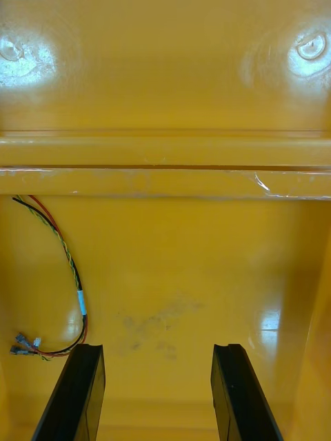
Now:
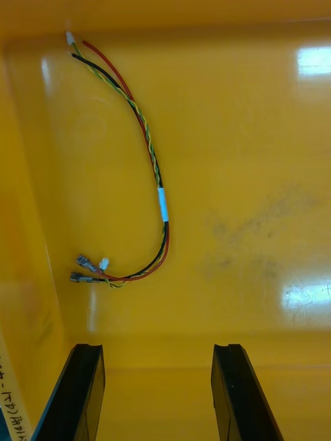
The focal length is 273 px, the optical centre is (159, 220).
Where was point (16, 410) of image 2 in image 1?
out of view
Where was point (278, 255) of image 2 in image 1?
[176, 342]
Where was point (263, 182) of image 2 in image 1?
[159, 290]
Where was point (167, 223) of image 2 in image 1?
[85, 316]
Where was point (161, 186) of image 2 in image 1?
[80, 289]
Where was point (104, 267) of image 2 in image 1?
[37, 344]
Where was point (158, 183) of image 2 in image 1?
[78, 287]
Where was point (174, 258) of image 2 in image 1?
[93, 340]
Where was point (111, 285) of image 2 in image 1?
[43, 358]
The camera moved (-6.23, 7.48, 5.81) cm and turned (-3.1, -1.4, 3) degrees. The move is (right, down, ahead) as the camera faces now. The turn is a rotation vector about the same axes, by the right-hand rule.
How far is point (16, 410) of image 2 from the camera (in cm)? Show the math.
Same point in image 1: out of view, so can't triangulate
Estimated depth ≈ 17.8 cm
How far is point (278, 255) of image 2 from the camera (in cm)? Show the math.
Same point in image 1: (176, 342)
Lens distortion: small
Corrected for the turn = (176, 342) rotated by (3.1, 1.4, -3) degrees = (188, 324)
Parallax in x = 188 − 278 = -90 px
Pixels from centre = 188 − 159 = 29 px
Depth = (focal length × move right − pixels from centre × move ahead) ÷ parallax = (273 × (-6.23) − 29 × 5.81) ÷ (-90) = (-1700.79 − 168.49) ÷ (-90) = -1869.28 ÷ (-90) = 20.8 cm
